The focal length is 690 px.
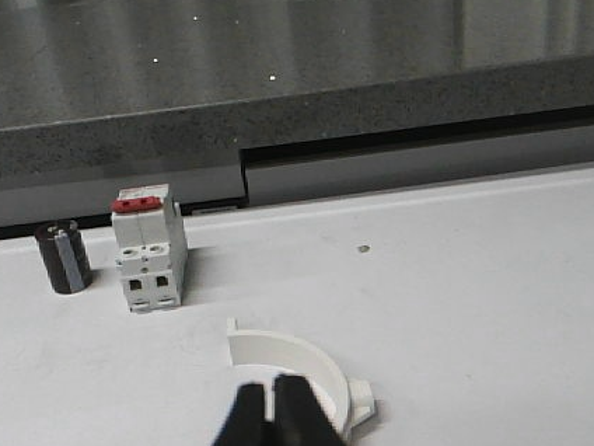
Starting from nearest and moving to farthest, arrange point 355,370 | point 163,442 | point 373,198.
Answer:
point 163,442
point 355,370
point 373,198

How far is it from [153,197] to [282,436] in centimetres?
37.2

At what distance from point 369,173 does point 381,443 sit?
27.8 centimetres

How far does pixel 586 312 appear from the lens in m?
0.410

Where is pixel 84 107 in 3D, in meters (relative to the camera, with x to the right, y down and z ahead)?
(-0.169, -0.092, 0.546)

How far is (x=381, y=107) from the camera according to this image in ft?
1.729

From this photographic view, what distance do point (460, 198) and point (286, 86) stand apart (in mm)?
162

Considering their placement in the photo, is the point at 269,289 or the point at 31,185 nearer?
the point at 269,289

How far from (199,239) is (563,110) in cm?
30.4

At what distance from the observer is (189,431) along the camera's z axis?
1.164 feet

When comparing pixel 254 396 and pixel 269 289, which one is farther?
pixel 269 289

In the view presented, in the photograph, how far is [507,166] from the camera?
57.7 cm

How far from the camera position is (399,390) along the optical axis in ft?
1.204

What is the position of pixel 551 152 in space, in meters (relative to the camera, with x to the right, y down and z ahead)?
(0.205, -0.057, 0.573)

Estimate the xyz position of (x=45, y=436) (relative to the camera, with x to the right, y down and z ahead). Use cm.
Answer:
(-13.4, 11.4, 36.1)

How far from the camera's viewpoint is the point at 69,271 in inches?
18.76

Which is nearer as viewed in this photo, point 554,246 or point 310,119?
point 554,246

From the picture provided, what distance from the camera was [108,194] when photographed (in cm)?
56.1

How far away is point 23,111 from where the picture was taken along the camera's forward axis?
1.816 ft

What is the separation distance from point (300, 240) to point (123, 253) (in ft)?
0.450

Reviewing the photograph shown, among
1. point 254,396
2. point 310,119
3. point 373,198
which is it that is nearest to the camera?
point 254,396

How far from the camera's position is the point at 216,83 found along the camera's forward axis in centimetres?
56.5

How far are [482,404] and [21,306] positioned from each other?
0.315 meters
